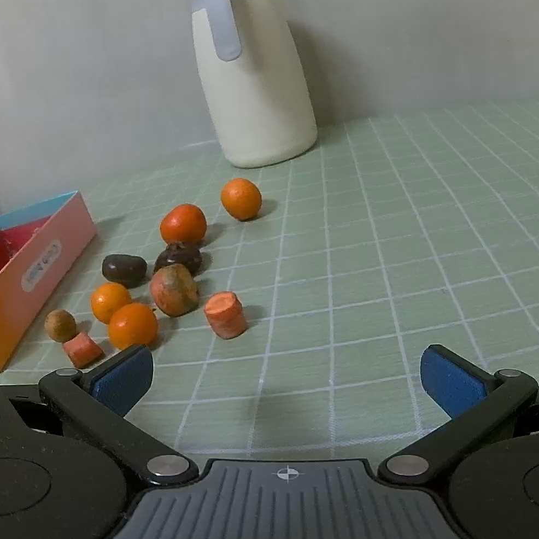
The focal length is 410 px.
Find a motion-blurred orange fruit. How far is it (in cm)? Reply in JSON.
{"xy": [241, 198], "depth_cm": 35.5}
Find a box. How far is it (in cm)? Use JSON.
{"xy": [1, 275], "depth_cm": 28.1}
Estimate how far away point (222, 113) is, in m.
0.464
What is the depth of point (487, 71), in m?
0.526
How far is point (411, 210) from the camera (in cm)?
31.5
